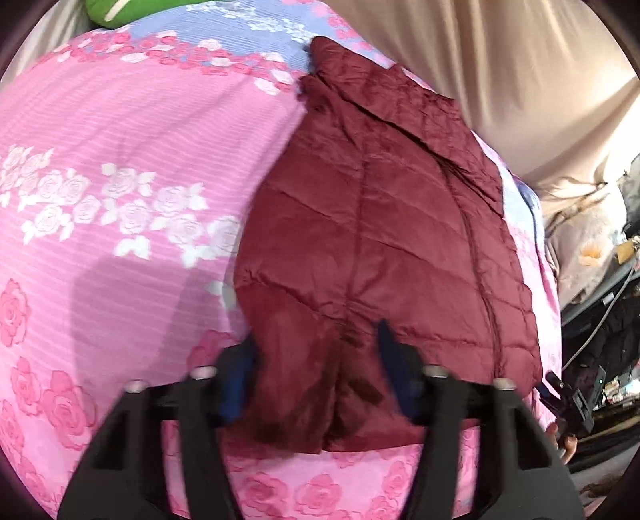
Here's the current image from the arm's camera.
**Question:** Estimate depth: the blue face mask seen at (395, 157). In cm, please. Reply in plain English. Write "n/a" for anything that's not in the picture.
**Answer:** n/a

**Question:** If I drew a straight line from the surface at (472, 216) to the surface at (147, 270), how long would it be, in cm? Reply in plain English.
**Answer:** roughly 39.1 cm

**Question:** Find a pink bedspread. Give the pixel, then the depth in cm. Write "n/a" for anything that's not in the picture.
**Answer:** (120, 160), 13.0 cm

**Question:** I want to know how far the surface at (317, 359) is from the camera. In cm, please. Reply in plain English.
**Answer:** 13.5 cm or so.

